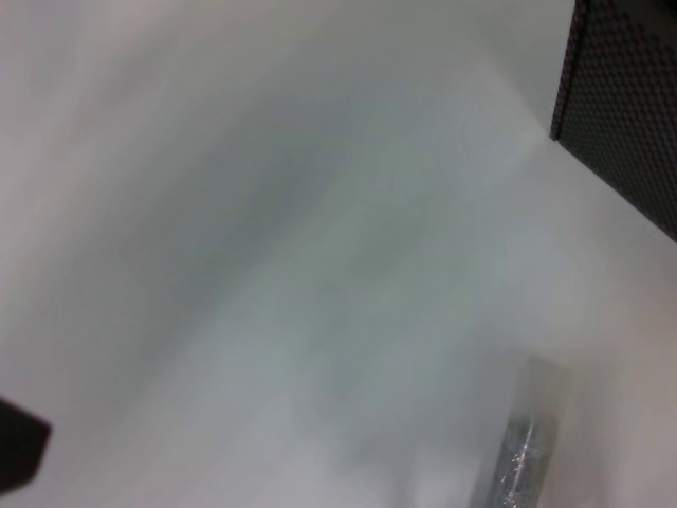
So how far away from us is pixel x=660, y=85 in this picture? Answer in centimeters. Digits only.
12.7
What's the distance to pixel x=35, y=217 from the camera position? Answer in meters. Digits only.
0.260
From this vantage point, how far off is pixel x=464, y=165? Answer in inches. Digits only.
8.7
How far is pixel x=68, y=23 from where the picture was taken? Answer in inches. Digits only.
10.5
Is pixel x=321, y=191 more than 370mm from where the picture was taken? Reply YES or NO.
NO
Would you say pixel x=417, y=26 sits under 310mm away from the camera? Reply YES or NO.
YES
